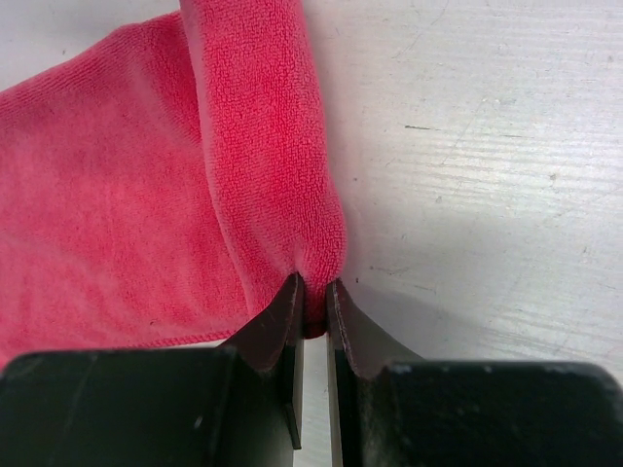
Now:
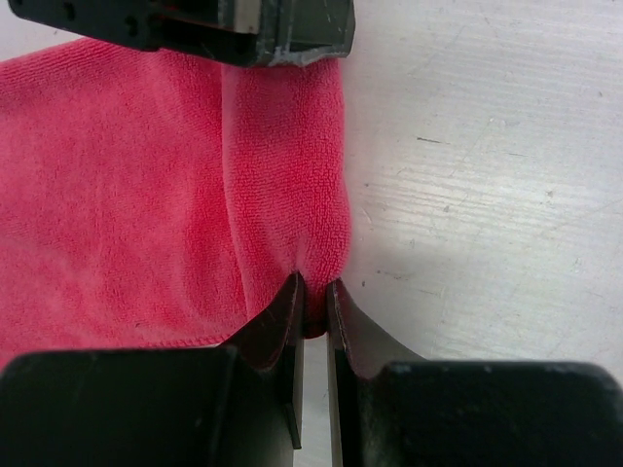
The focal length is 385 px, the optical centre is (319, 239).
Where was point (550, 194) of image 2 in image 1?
[553, 177]
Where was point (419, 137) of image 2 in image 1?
[406, 125]
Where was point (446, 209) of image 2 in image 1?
[438, 200]
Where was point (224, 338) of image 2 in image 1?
[228, 336]
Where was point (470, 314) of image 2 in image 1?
[468, 310]
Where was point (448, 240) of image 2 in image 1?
[442, 233]
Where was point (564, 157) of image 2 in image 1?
[568, 135]
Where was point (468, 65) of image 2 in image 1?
[457, 41]
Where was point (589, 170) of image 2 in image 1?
[598, 148]
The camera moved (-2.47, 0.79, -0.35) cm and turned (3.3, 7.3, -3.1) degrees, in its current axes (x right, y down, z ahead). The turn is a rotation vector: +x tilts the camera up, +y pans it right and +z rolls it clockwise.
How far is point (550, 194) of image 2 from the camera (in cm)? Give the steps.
Same point in image 1: (553, 177)
Lens distortion: small
With the camera's turn undone = (553, 177) rotated by (-3.3, -7.3, 3.1) degrees = (491, 213)
Shift in x = 491 - 550 = -59 px
Pixels from centre = 491 - 319 = 172 px
Depth = (focal length × move right - pixels from centre × move ahead) / shift = (385 × (-2.47) - 172 × (-0.35)) / (-59) = (-950.95 - (-60.2)) / (-59) = -890.75 / (-59) = 15.1 cm
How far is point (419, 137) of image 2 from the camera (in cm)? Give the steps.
Same point in image 1: (406, 125)
Lens distortion: small
With the camera's turn undone = (406, 125) rotated by (-3.3, -7.3, 3.1) degrees = (360, 154)
Shift in x = 360 - 419 = -59 px
Pixels from centre = 360 - 319 = 41 px
Depth = (focal length × move right - pixels from centre × move ahead) / shift = (385 × (-2.47) - 41 × (-0.35)) / (-59) = (-950.95 - (-14.35)) / (-59) = -936.6 / (-59) = 15.9 cm
